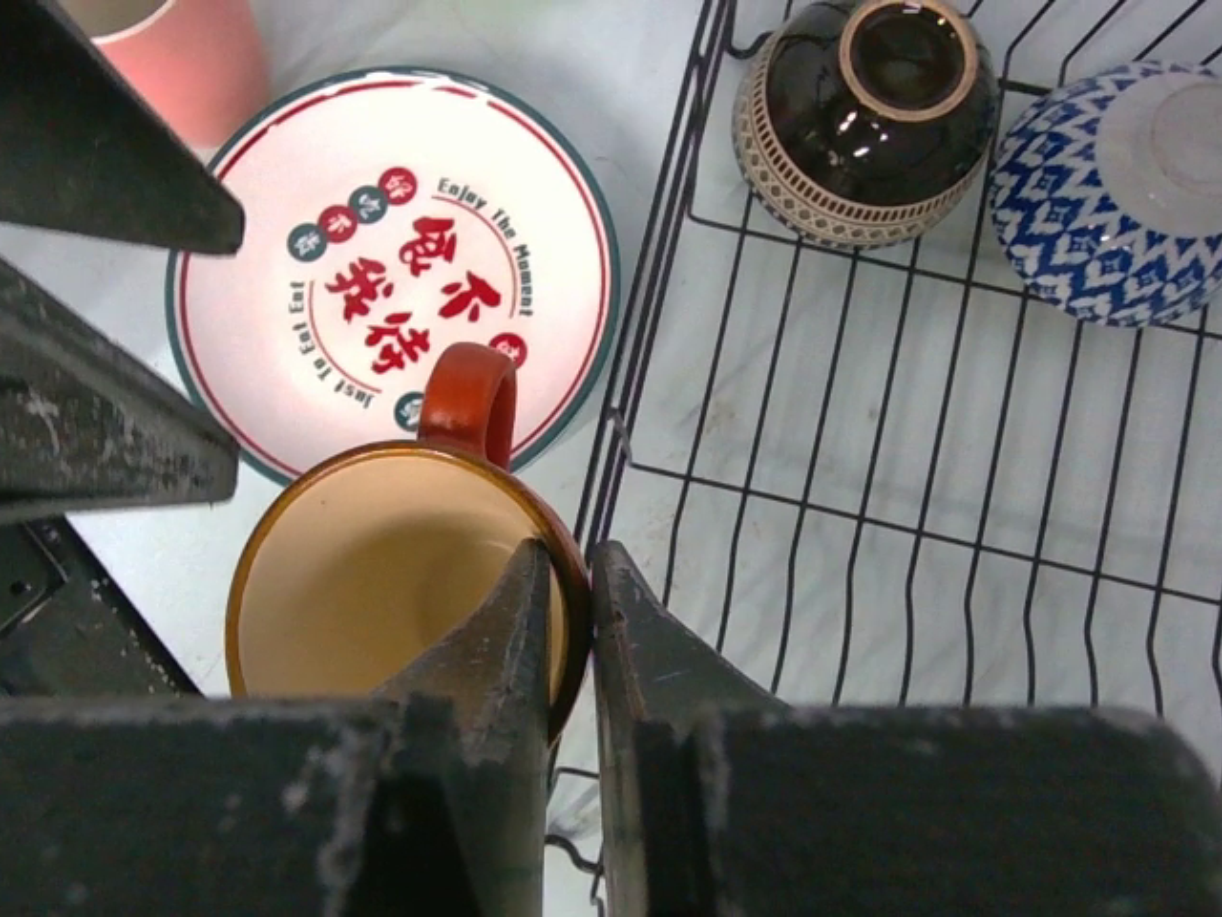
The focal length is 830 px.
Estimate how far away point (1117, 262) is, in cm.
33.4
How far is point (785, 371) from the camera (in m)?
0.384
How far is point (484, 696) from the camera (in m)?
0.080
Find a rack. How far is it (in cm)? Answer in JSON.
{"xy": [980, 556], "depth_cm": 37.0}
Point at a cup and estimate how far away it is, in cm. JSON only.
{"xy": [388, 574], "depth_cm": 15.6}
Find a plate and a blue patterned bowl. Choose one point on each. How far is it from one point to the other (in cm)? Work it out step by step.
Plate: at (388, 268), depth ≈ 37.9 cm
Blue patterned bowl: at (1133, 182), depth ≈ 32.3 cm
Difference in the image plane ≈ 30.8 cm
Depth difference = 37.9 - 32.3 = 5.6 cm
Distance = √(difference in the image plane² + depth difference²) = √(30.8² + 5.6²) = 31.3 cm
